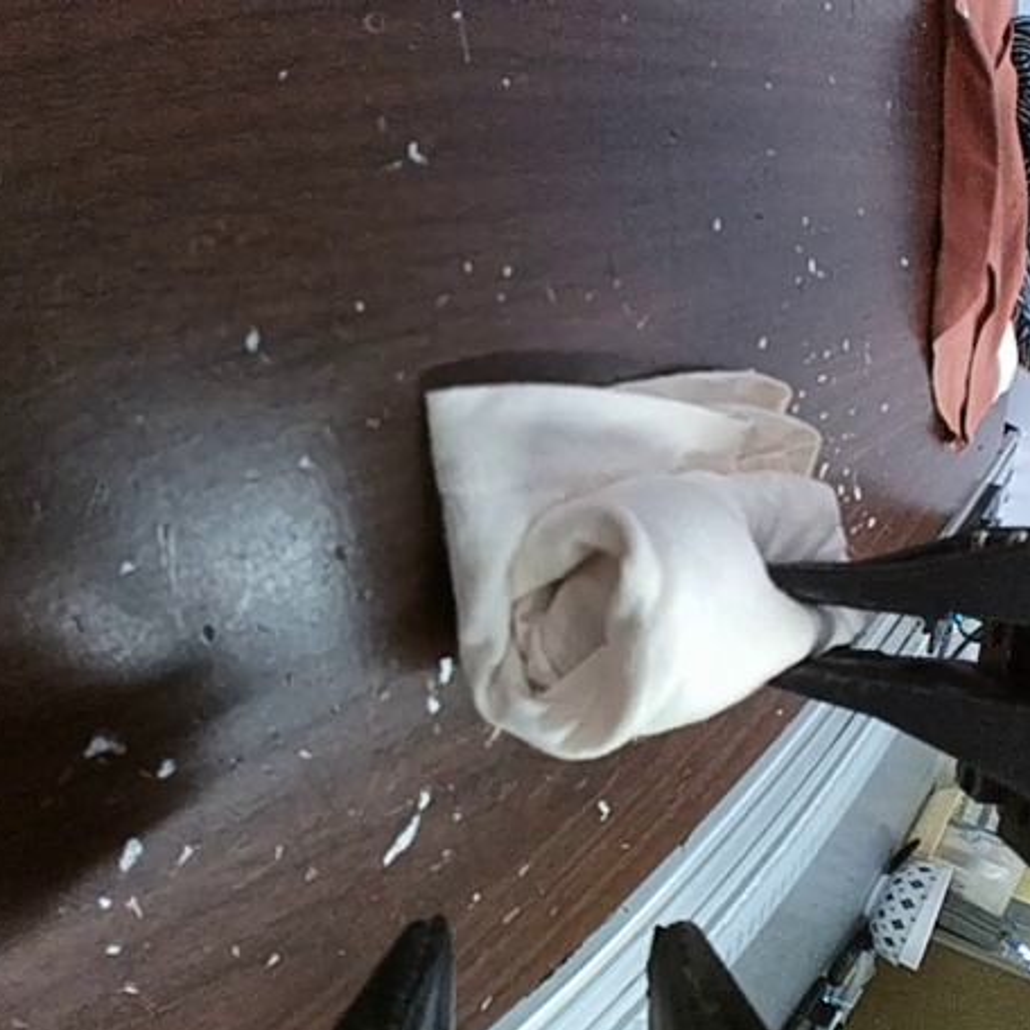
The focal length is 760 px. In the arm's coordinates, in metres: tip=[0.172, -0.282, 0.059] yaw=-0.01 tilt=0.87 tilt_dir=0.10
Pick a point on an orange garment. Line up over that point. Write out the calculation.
Orange garment: at (983, 175)
Going straight down, the gripper lands at: (328, 792)
Error right in the image ≈ 0.344 m
Error up in the image ≈ 0.155 m
Image right, in the arm's axes = (cos(yaw), sin(yaw)) = (cos(-0.01), sin(-0.01)) = (1.000, -0.010)
Image up, in the arm's axes = (-sin(yaw), cos(yaw)) = (0.010, 1.000)
Move = error right × image right + error up × image up = 0.344 × (1.000, -0.010) + 0.155 × (0.010, 1.000) = (0.346, 0.152) m
Target = tip + move = (0.172, -0.282) + (0.346, 0.152) = (0.518, -0.130) m
Length of the move = √(0.346² + 0.152²) = 0.378 m
Lined up to begin with (within 0.02 m)? 0.378 ≥ 0.02, so no
